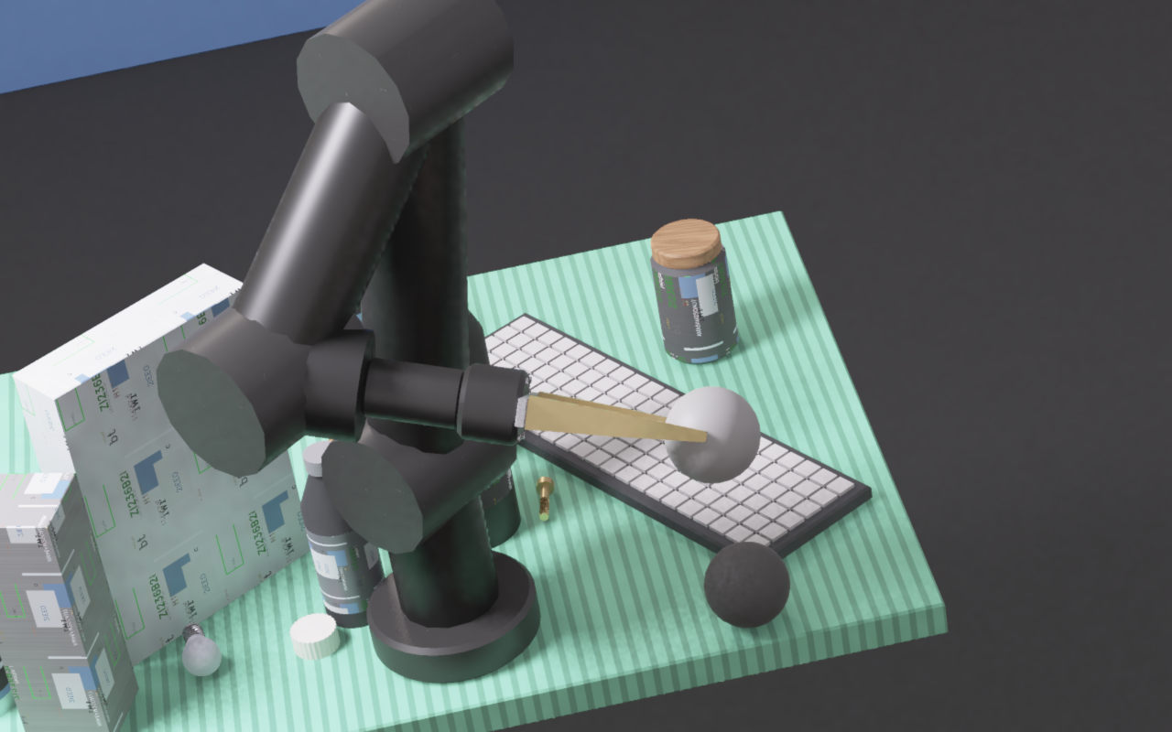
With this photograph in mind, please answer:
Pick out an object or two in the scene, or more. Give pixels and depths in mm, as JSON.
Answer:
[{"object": "ball", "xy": [746, 585], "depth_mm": 2445}, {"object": "jar", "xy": [693, 292], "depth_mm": 2750}]

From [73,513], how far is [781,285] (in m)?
0.753

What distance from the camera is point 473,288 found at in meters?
2.958

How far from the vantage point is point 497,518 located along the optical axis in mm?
2612

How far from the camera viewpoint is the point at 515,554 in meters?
2.612

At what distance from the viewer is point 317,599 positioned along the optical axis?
260.0 centimetres

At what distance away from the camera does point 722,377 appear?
2.777 m

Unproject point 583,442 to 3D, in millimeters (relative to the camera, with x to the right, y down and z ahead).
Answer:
(-2, 64, 2698)

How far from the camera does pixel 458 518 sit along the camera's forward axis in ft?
8.004

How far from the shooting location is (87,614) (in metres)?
2.438

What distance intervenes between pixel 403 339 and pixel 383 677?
322 millimetres

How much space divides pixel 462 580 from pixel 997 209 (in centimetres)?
192.4

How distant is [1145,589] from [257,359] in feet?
5.362

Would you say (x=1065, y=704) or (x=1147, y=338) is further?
(x=1147, y=338)

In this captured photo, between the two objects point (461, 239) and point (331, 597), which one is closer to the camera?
point (461, 239)

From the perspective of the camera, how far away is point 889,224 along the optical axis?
4.251 metres

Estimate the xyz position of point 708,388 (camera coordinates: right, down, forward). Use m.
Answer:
(0.084, 0.015, 2.199)

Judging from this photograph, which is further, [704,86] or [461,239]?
[704,86]
